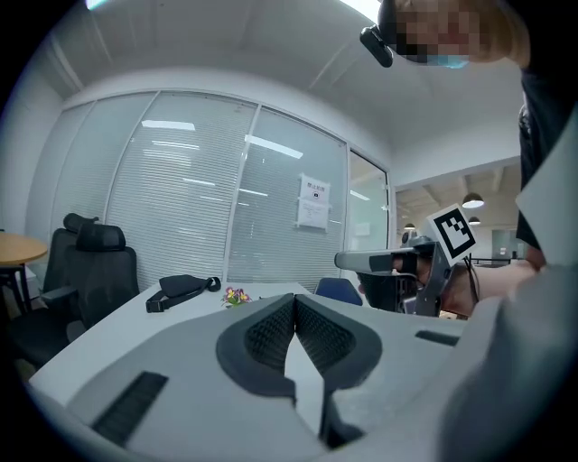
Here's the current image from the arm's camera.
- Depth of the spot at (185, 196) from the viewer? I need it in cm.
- 82.1 cm or so.
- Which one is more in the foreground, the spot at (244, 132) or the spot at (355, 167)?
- It's the spot at (244, 132).
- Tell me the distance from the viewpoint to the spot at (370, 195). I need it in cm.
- 160.8 cm.
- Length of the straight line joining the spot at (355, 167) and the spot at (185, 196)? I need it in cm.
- Around 177.6 cm.
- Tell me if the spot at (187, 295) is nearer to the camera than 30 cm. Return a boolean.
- False
